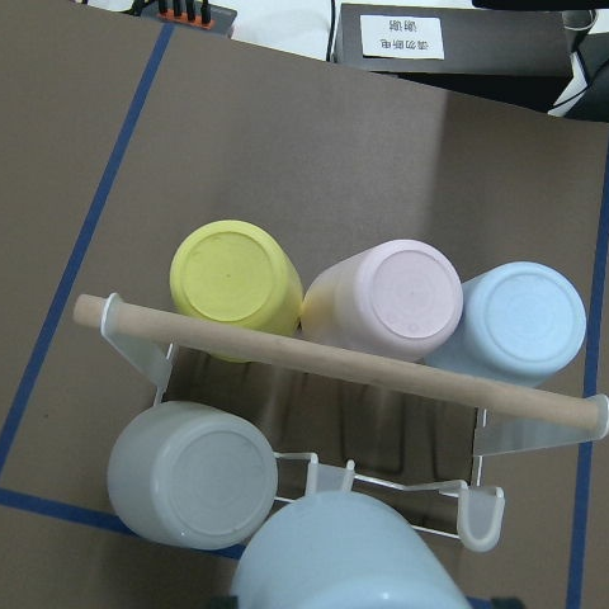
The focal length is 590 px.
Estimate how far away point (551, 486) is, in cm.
41.9
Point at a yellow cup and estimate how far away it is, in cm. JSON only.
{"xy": [234, 275], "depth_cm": 28.1}
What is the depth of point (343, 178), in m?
0.482
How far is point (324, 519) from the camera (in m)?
0.172
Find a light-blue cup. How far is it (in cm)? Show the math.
Position in the image: (519, 333)
Opposite edges: (463, 311), (584, 335)
Size in pixels = √((584 − 463)² + (335 − 311)²) = 123 px
True size ≈ 5.9 cm
Distance from the camera = focal length × true size / size in pixels = 590 × 5.9 / 123 = 28.3 cm
